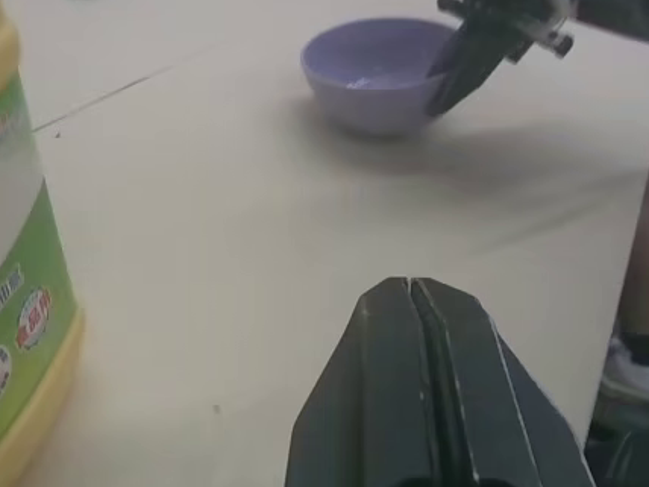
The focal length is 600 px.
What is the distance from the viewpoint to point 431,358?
0.233 ft

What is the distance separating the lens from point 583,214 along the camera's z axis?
38.3cm

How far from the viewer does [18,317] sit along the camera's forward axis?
0.621ft

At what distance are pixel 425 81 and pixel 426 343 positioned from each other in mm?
335

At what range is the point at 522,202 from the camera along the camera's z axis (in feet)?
1.268

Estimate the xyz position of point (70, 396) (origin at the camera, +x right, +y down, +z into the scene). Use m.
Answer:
(-0.109, 0.066, 0.262)

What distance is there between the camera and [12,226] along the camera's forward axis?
0.577ft

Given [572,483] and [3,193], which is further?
[3,193]

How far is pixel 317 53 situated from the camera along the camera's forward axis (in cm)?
43.3

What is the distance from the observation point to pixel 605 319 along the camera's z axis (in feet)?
1.038

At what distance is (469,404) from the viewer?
0.206 feet

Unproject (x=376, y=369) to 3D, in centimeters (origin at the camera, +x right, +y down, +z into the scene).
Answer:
(0.6, 1.5, 6.8)

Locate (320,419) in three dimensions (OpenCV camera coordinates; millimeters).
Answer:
(0, 20, 66)

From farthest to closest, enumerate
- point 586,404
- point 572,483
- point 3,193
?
point 586,404 → point 3,193 → point 572,483

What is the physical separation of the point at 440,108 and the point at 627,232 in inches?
5.81

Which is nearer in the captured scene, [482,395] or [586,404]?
[482,395]

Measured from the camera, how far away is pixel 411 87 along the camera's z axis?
38.2cm

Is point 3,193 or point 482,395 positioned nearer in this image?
point 482,395

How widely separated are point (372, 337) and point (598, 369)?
0.855ft

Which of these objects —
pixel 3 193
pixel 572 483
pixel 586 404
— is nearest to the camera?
pixel 572 483

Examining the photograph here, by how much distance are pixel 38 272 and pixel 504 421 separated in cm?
17.2

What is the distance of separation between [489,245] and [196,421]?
0.644 feet
